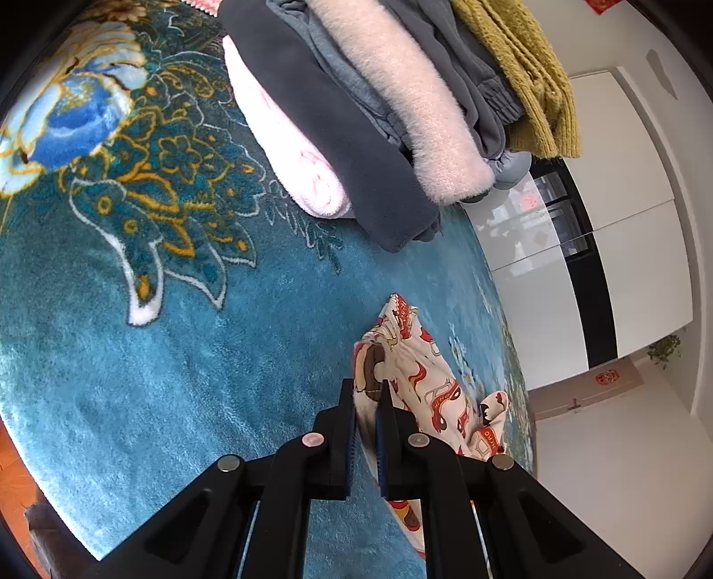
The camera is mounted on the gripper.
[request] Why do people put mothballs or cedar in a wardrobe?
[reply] To keep moths from laying eggs on the clothes and their larvae from eating holes in them.
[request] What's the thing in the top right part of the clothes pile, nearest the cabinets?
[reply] It's a mustard-yellow knitted item, folded up.
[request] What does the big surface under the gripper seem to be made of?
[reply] Soft, plush fleece-like fabric
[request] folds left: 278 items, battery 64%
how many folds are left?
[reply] 278 items
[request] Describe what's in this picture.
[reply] A black two-fingered gripper is holding a cream patterned cloth over a blue-teal floral blanket, with a pile of folded clothes above it and white cabinets in the background.
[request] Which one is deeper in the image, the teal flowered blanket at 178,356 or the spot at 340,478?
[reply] the teal flowered blanket at 178,356
